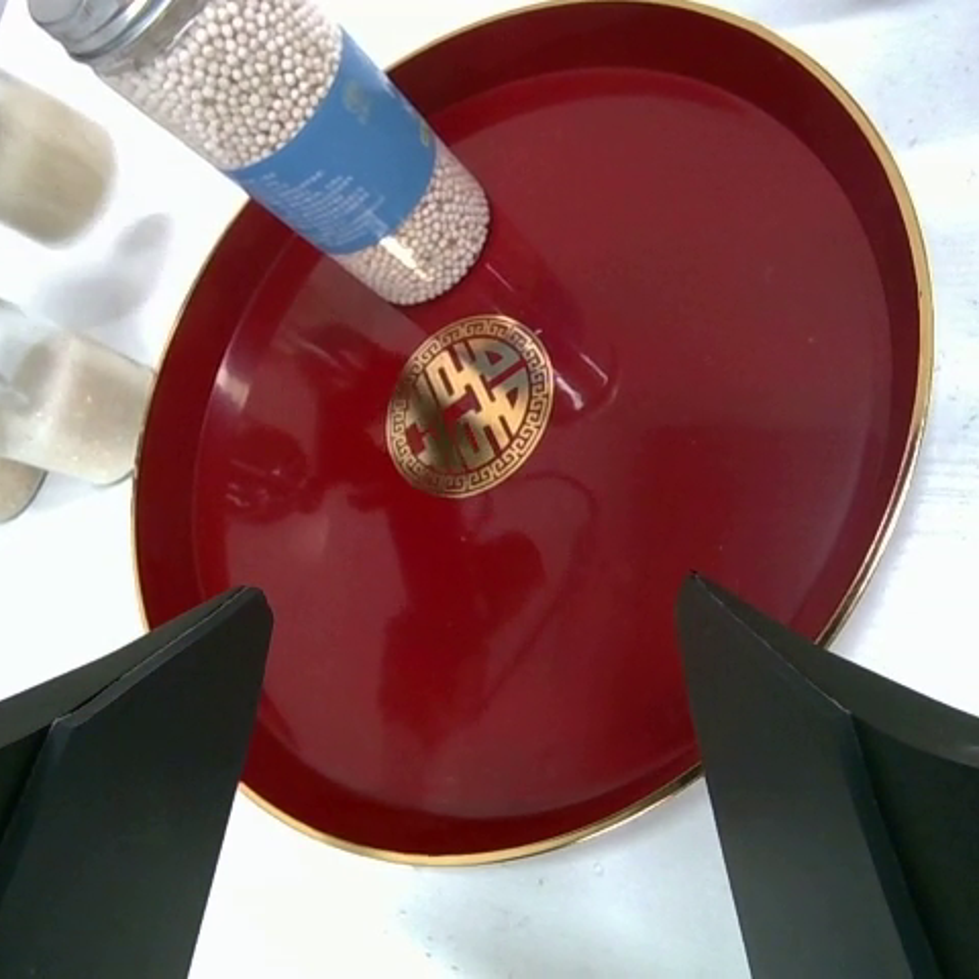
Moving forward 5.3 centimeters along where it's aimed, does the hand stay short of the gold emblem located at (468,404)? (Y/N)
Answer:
Y
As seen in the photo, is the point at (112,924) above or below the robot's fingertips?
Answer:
below
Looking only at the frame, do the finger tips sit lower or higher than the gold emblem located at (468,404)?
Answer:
lower
